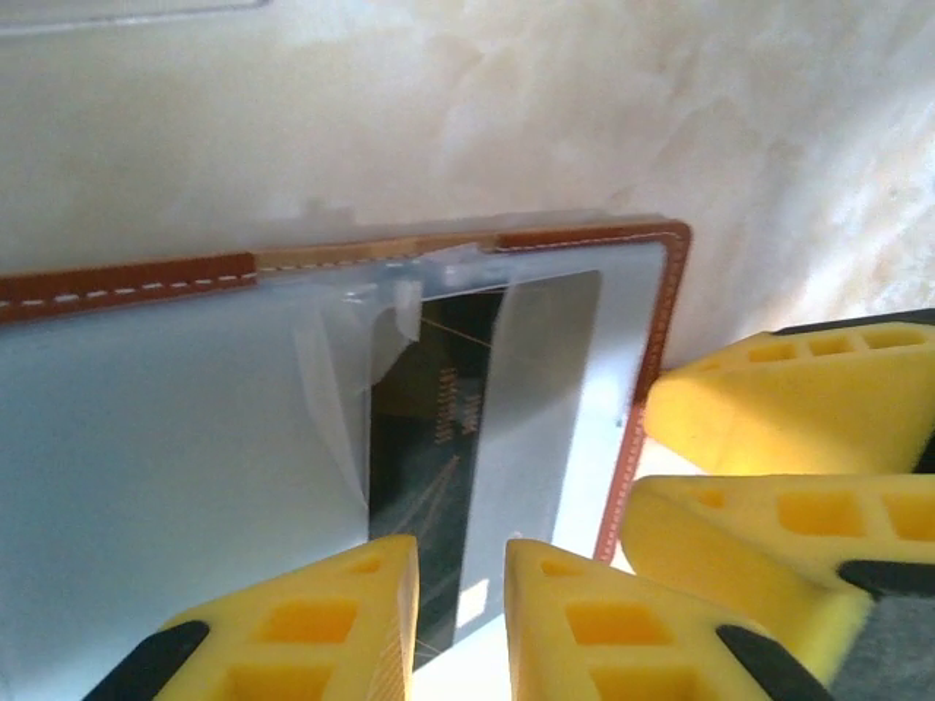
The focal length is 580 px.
Input: If the centre marker had to be moved to sit on the card holder at (133, 285), should the marker go left or right?
Output: left
Input: In the picture, is moving to the card holder at (133, 285) from the centre a move towards or away from the left edge?
Output: towards
